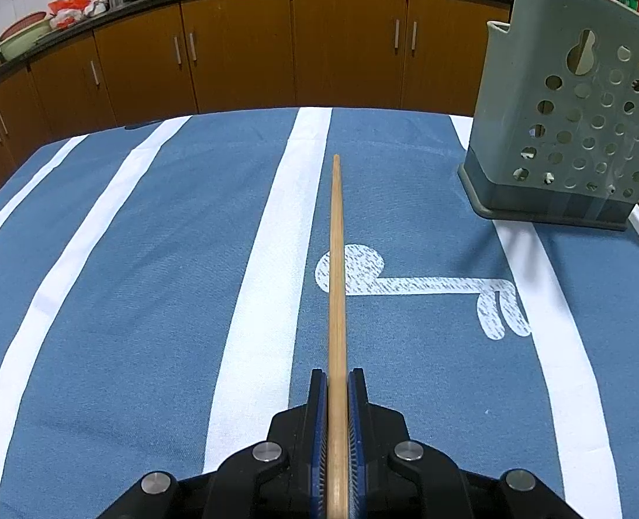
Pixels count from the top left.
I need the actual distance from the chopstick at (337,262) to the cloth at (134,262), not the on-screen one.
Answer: 11.0 centimeters
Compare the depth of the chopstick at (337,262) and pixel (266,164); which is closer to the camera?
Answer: the chopstick at (337,262)
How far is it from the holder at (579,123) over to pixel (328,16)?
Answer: 114.1 centimeters
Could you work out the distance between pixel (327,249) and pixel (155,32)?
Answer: 129.7 centimeters
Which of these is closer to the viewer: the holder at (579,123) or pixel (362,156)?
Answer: the holder at (579,123)
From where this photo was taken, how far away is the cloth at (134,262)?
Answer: 17.7 centimeters
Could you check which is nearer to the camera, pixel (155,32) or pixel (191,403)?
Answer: pixel (191,403)
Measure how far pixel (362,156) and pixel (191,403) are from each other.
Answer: 18.6 centimeters
